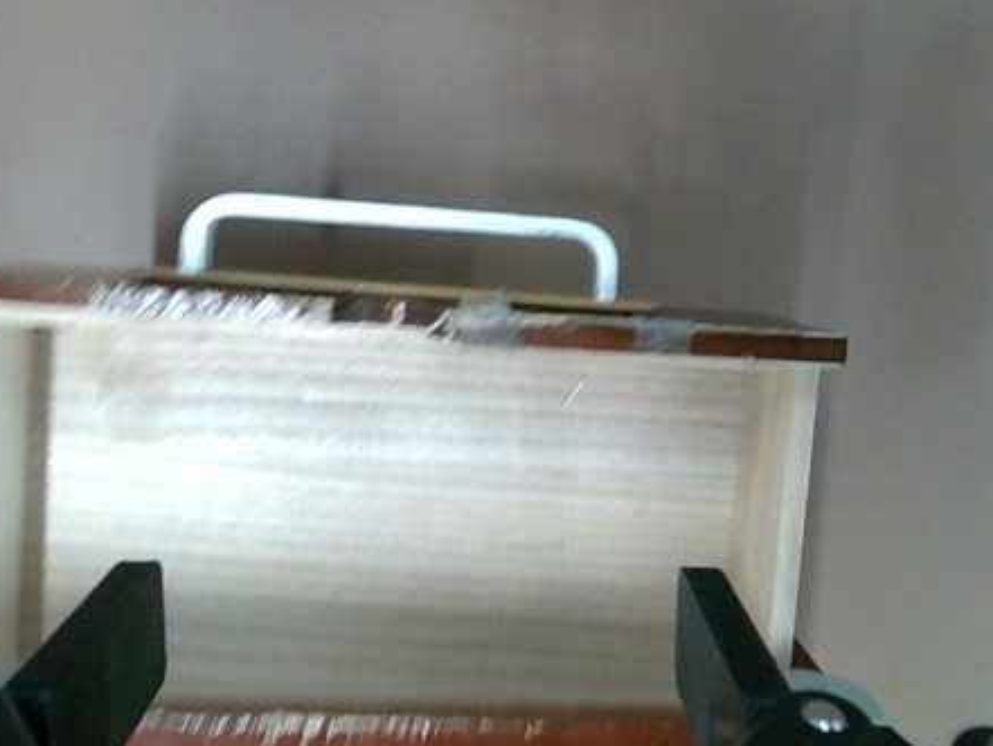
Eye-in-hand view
If I want the fingers aimed exactly at the handle at (197,246), how do I shift them without going forward (metres)? Getting the TCP in line with the handle at (197,246) takes 0.129 m to the left and 0.044 m up.
What advance is still needed to bring the fingertips level with the handle at (197,246) (metres)? The forward distance from the fingertips along the gripper's pointing direction to the handle at (197,246) is 0.271 m.
